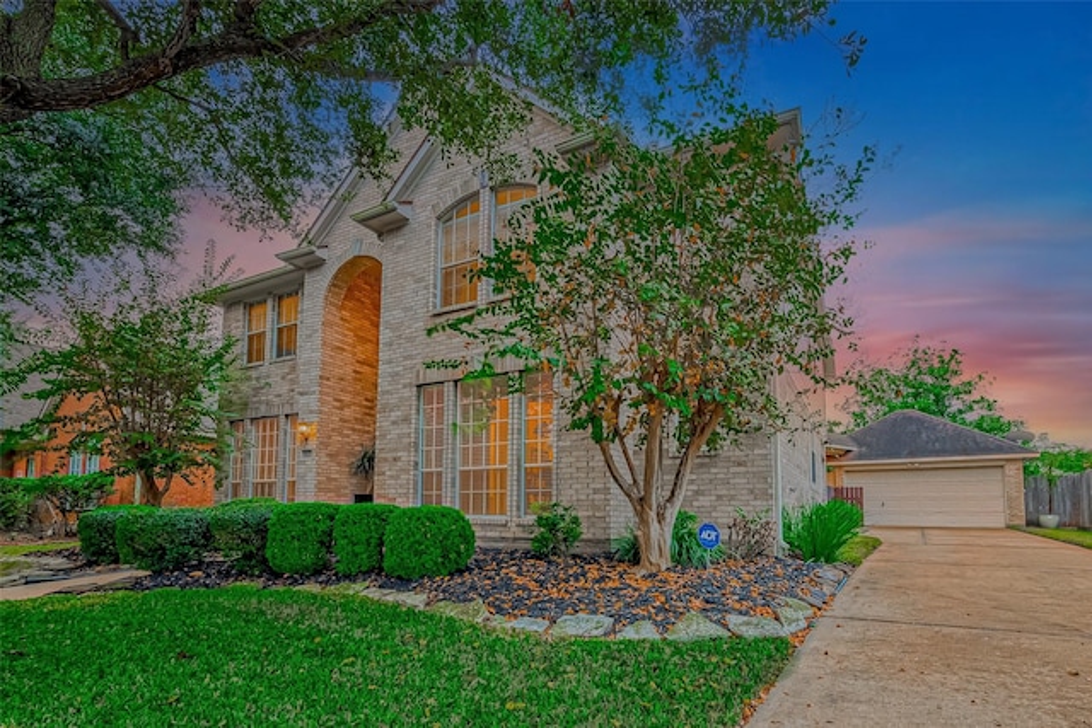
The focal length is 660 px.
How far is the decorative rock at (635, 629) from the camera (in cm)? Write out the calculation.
Edges: (615, 635), (659, 634)
True size ~ 35.3 cm
Apparent size = sqrt((659 - 615)**2 + (635 - 634)**2) = 44 px
Distance = focal length * true size / apparent size = 660 * 35.3 / 44 = 529.5 cm
